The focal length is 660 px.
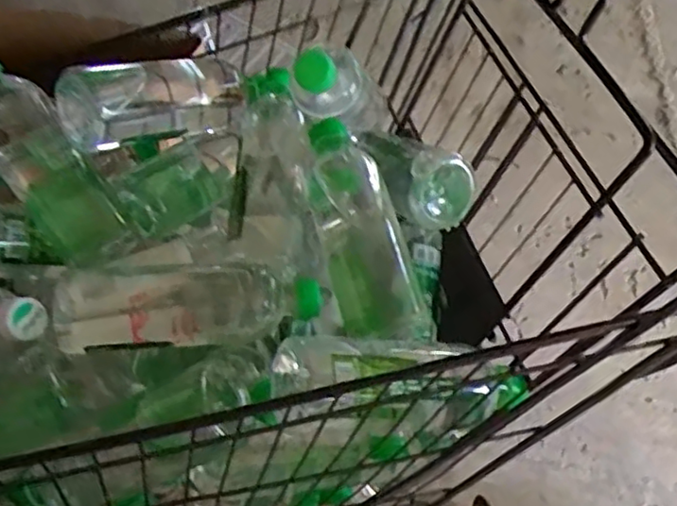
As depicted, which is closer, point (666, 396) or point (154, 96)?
point (154, 96)

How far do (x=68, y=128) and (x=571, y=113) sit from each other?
4.844 feet

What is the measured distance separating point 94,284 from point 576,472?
96.2 centimetres

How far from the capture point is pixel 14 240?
1.820 feet

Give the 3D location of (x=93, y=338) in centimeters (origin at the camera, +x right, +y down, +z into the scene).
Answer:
(-18.6, 6.5, 49.7)

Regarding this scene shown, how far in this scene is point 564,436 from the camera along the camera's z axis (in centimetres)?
119.2

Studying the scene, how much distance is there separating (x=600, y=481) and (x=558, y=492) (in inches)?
2.98

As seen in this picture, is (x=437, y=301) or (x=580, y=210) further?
(x=580, y=210)

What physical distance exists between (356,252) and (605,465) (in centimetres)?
84.8

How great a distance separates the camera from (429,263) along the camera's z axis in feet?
1.81

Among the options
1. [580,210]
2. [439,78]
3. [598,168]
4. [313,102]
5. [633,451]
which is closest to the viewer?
[313,102]

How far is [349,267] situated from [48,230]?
26.4cm

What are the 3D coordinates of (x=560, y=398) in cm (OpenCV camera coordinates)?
(41.0, 27.0, 121.1)

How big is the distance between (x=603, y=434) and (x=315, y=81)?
0.96m

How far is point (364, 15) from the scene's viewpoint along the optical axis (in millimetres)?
641

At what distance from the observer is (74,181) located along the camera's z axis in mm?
557

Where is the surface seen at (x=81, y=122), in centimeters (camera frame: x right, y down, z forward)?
(-20.6, -10.5, 52.6)

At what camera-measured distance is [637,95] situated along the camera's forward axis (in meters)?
1.77

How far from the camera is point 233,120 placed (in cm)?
61.2

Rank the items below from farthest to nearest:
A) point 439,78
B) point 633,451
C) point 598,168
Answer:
point 598,168, point 633,451, point 439,78

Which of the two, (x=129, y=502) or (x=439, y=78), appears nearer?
(x=129, y=502)

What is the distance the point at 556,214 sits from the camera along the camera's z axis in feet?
4.95

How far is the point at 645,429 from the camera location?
1202 millimetres
